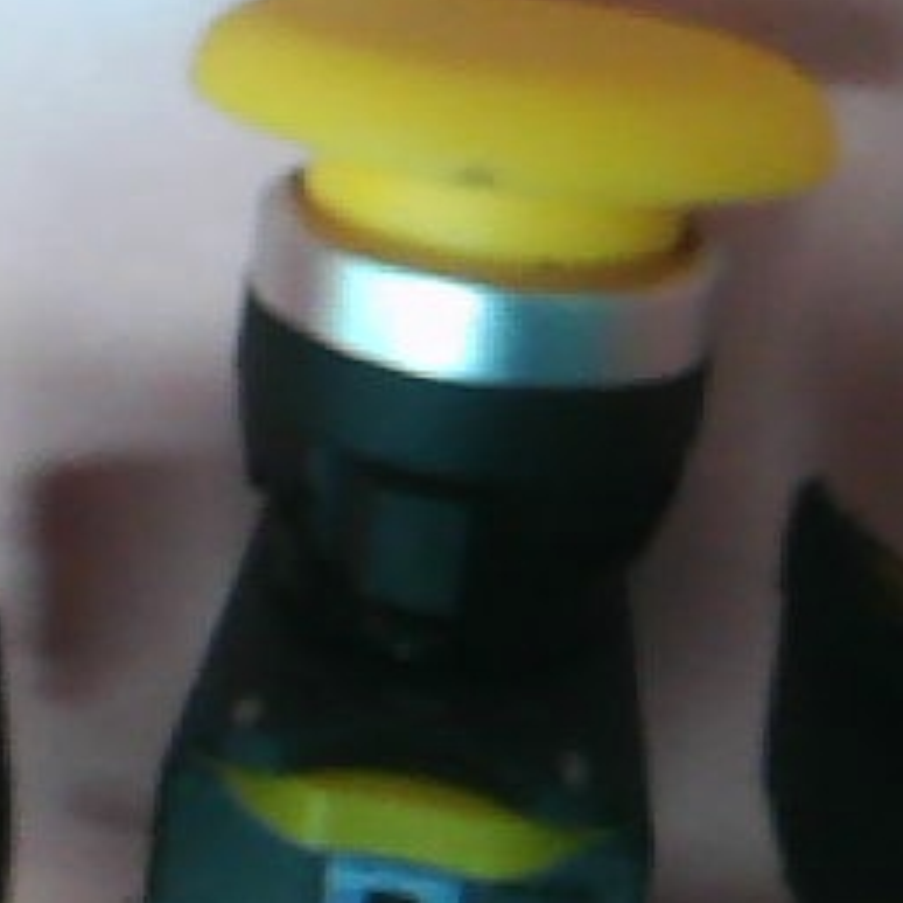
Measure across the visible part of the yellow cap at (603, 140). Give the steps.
True span: about 3.8 cm
Endpoints: (207, 97), (830, 166)
Span in the image = sqrt((830 - 207)^2 + (166 - 97)^2) = 627 px
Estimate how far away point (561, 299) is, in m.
0.094
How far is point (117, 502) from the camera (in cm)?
14.3
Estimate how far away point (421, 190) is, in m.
0.097
